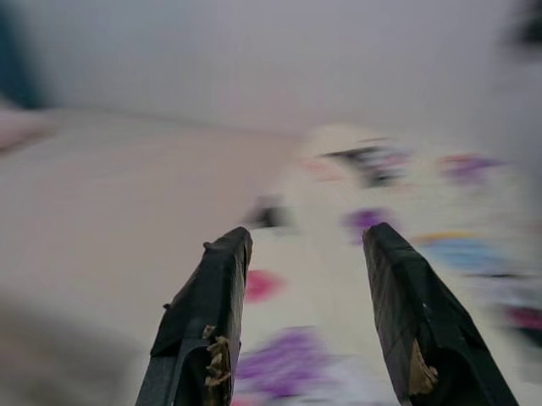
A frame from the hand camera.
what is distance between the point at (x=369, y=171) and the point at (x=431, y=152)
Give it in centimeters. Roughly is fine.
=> 18 cm.
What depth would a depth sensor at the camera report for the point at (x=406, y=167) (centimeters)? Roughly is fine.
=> 84 cm.
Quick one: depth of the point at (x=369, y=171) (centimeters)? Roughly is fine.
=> 83 cm.
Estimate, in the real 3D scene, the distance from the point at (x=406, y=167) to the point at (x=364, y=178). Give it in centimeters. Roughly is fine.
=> 12 cm.
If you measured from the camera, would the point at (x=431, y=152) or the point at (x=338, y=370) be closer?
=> The point at (x=338, y=370).
